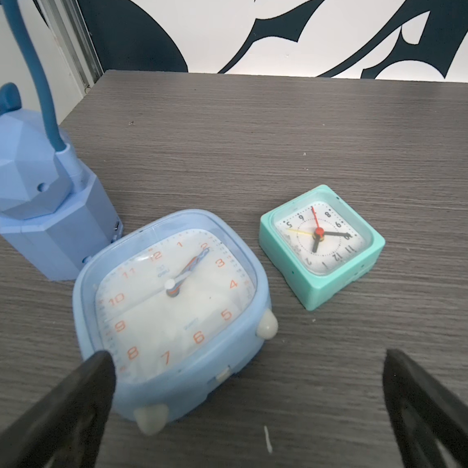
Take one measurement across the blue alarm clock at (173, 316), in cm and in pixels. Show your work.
Physical size ≈ 9.1 cm
Edge pixels: (123, 237), (218, 386)
Size in the image = √((218 − 123)² + (386 − 237)²) = 177 px
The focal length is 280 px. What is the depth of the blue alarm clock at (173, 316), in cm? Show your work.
Depth = focal length × physical size / size in the image = 280 × 9.1 / 177 = 14.4 cm
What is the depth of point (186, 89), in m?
0.364
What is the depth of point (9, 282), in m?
0.190
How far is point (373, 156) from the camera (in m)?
0.274
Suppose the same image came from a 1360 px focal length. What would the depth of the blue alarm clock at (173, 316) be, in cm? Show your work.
Depth = focal length × physical size / size in the image = 1360 × 9.1 / 177 = 69.9 cm
